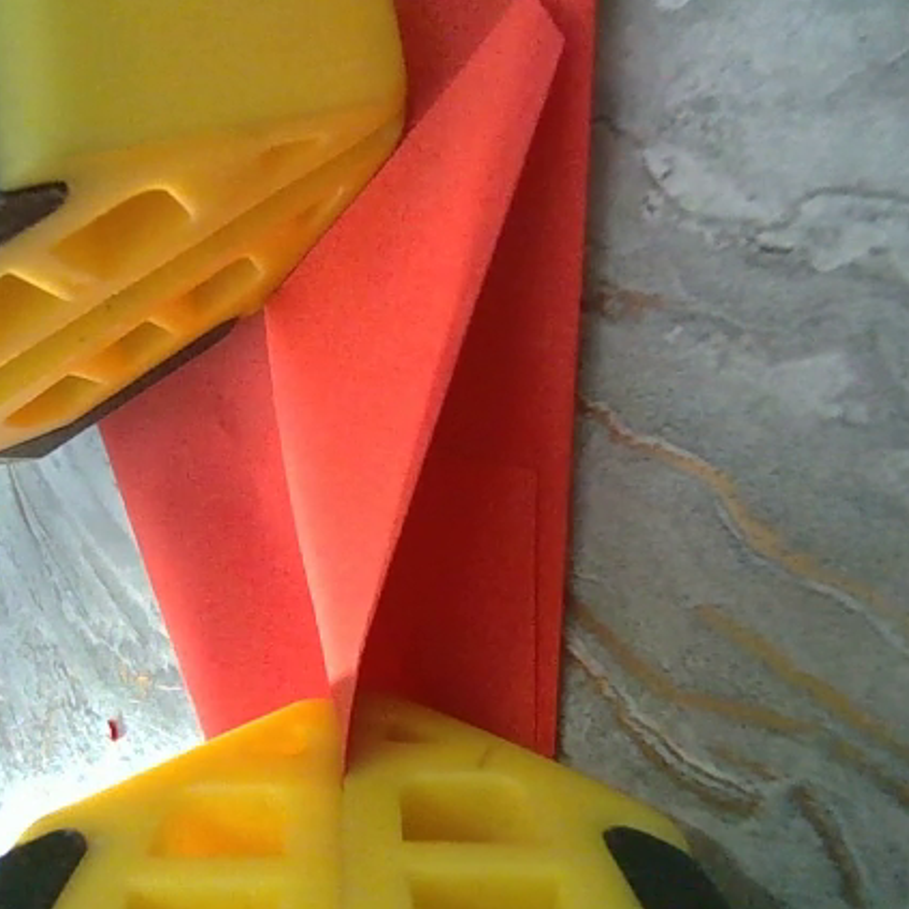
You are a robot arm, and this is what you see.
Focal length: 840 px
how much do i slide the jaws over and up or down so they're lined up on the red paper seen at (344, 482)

Shift 0.0cm left and 2.5cm up.

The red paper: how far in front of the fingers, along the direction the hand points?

Approx. 1.3cm.

